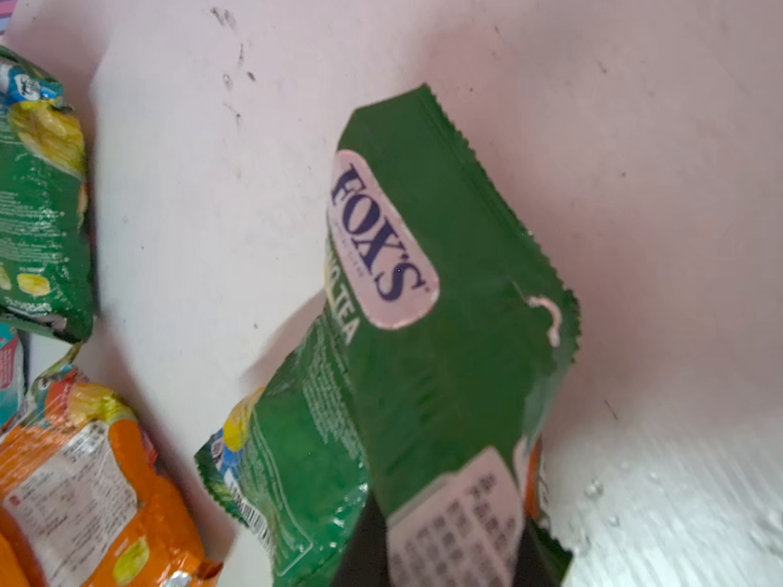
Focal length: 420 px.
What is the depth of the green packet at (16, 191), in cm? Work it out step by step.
Real span ≈ 12.9 cm
Opposite edges: (9, 50), (23, 316)
Span in pixels = √((23 − 9)² + (316 − 50)²) = 266 px
Distance from the camera = focal length × real span ÷ span in pixels = 420 × 12.9 ÷ 266 = 20.4 cm
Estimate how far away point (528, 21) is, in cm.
11.9
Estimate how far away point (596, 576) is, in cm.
11.6
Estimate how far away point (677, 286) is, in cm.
10.4
